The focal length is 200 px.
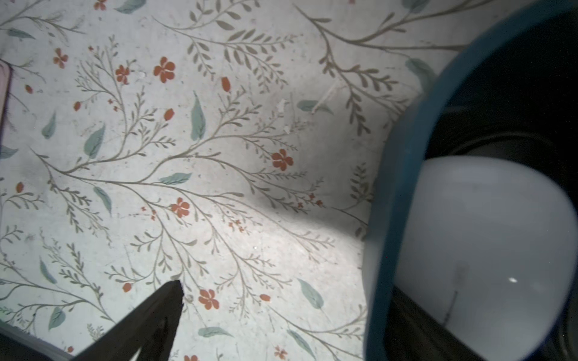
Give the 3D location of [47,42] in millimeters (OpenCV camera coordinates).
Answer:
(-186, -100, 161)

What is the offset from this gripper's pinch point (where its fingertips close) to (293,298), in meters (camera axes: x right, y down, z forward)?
(0.008, 0.035, 0.058)

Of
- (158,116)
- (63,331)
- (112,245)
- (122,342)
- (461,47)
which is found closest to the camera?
(122,342)

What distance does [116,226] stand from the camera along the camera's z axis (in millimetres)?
172

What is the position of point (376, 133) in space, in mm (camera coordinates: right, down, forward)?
(60, -26, 127)

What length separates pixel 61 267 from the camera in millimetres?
190

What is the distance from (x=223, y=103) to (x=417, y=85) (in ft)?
0.407

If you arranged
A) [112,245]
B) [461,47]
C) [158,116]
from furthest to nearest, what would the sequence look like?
[112,245], [158,116], [461,47]

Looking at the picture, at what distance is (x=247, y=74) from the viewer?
0.137 m

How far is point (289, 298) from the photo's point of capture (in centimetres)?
15.3

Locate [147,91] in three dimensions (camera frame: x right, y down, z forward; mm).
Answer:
(-100, -60, 151)

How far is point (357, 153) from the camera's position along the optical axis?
0.130 m

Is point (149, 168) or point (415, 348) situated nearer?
point (415, 348)

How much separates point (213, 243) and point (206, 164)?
2.26 inches

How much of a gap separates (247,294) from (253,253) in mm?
33

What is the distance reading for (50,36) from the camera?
6.27 inches

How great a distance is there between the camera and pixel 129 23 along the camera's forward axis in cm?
14.7

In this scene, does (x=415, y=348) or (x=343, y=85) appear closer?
(x=415, y=348)

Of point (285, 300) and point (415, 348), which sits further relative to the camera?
point (285, 300)

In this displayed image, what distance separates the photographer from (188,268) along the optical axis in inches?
6.50

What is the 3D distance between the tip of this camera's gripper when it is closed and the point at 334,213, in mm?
62

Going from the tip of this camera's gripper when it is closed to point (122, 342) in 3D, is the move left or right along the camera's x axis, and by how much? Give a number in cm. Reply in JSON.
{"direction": "left", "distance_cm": 5.1}

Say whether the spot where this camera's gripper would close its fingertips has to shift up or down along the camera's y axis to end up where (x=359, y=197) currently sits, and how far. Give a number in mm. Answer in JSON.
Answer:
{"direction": "up", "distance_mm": 38}

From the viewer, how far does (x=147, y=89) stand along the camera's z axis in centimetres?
15.1

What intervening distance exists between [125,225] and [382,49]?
0.741 feet

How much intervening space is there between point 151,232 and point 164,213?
0.83 inches

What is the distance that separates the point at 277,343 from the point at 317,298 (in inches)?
1.98
